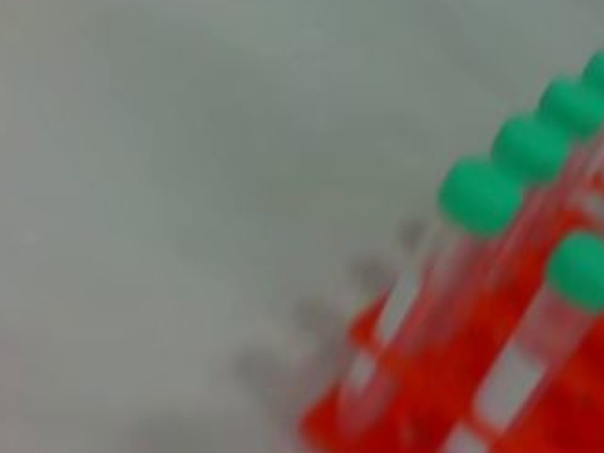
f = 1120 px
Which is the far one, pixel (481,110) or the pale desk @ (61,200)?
pixel (481,110)
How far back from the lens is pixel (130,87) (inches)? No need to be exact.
18 inches
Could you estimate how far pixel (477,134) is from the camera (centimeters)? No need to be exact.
53 centimeters
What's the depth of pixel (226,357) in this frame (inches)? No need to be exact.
15 inches
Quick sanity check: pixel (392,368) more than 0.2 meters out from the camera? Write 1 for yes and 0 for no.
1
